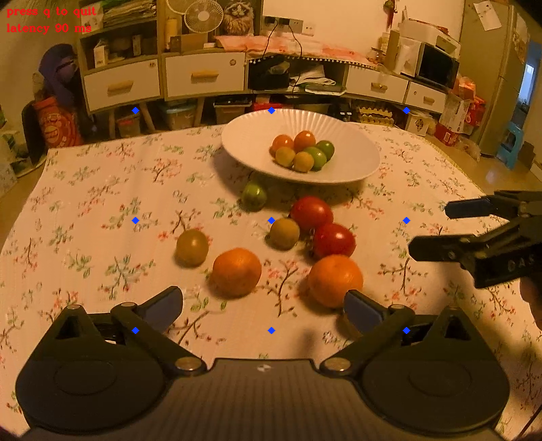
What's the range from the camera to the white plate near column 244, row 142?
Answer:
32.0 centimeters.
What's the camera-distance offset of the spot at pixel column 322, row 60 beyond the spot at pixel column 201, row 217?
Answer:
78.4 centimeters.
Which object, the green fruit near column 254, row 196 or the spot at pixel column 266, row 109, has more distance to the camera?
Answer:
The spot at pixel column 266, row 109.
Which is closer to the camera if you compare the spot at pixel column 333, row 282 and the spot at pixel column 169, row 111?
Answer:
The spot at pixel column 333, row 282.
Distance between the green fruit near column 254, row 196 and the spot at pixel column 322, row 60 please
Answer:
117.9 centimeters.
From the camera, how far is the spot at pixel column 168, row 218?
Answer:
24.7 centimeters.
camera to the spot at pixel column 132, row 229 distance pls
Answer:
23.1 centimeters.
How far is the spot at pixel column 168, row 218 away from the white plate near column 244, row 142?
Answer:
14.7 centimeters.
